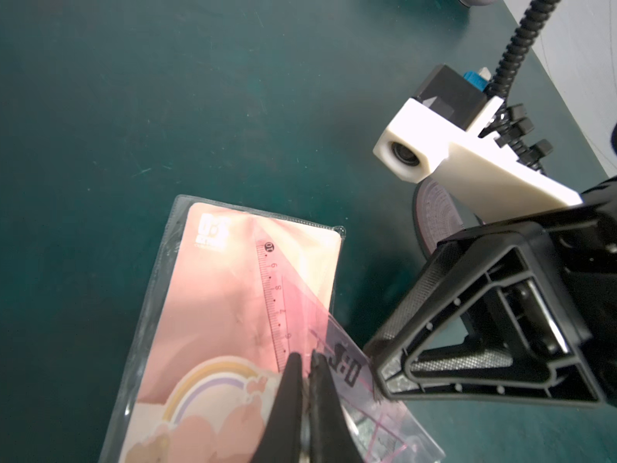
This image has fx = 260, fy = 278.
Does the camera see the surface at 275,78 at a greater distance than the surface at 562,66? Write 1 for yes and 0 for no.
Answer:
0
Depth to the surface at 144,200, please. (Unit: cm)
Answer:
11.7
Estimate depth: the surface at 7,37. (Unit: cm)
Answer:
11.1
